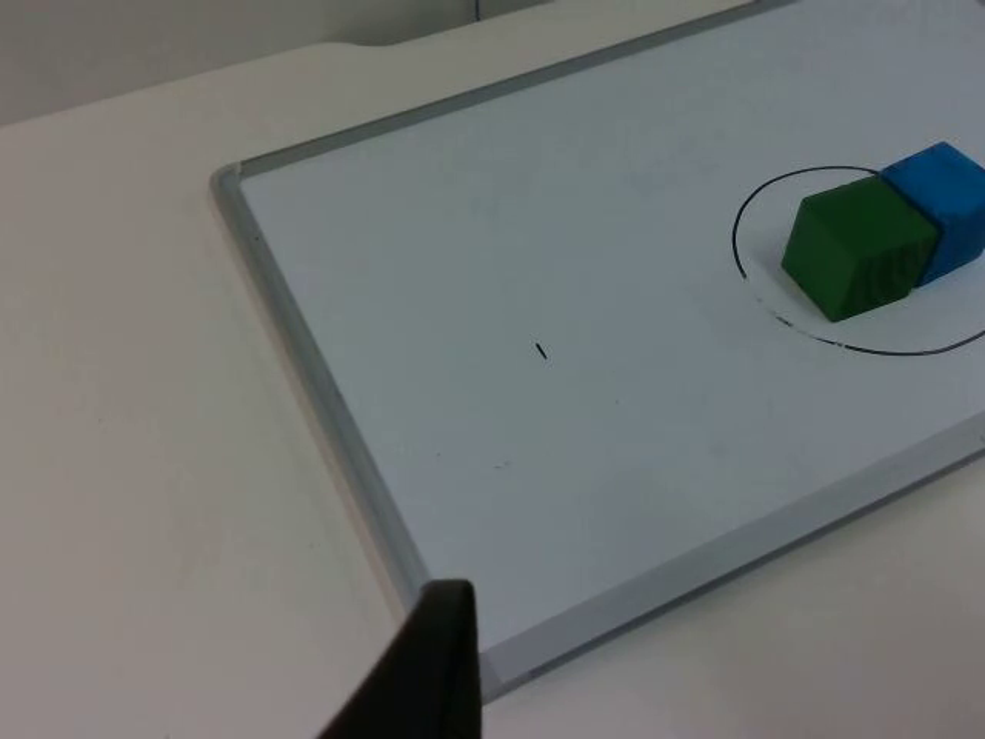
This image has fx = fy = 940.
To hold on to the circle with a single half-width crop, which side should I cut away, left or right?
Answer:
Left
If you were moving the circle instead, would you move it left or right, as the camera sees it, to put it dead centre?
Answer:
Left
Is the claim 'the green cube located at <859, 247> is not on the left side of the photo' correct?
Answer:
Yes
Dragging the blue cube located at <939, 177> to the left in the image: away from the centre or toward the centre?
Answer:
Toward the centre
